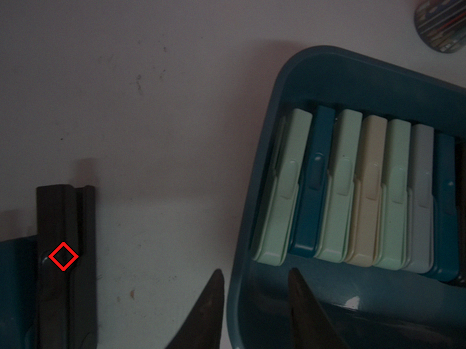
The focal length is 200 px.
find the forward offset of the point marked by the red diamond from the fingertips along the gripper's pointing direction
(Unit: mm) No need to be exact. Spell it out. forty-six millimetres
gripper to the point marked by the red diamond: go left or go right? left
